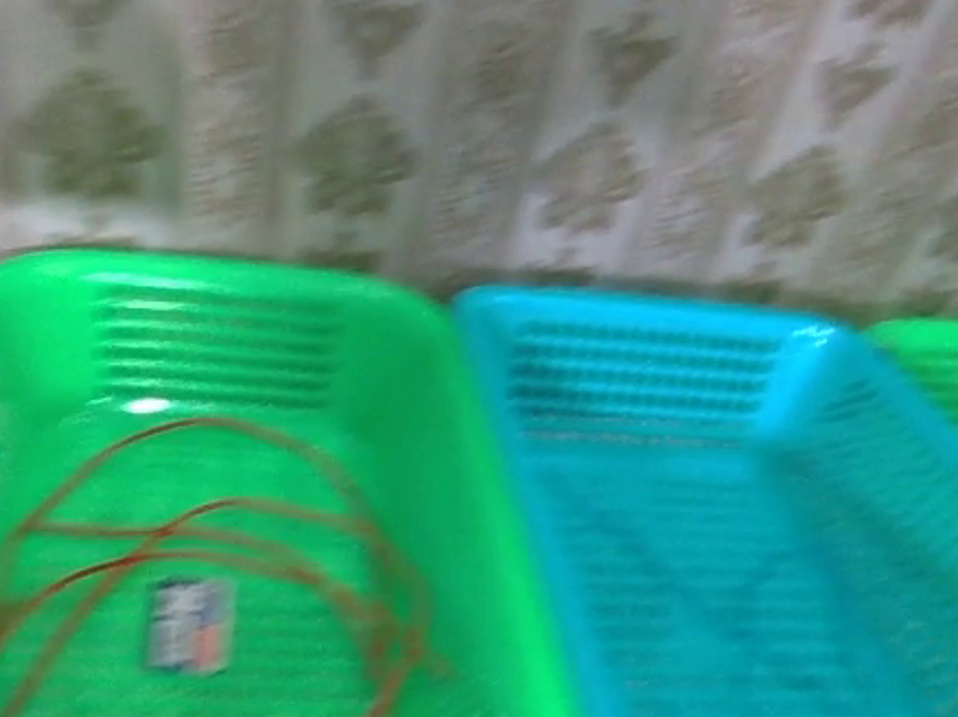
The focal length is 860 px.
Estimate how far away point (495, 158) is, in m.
0.48
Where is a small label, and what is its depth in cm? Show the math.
Position in the image: (187, 621)
Edge pixels: (149, 626), (232, 626)
Size in the image = 232 - 149 = 83 px
True size ≈ 3.9 cm
Depth = focal length * true size / size in the image = 860 * 3.9 / 83 = 40.4 cm
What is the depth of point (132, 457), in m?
0.49
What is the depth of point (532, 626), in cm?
31.5
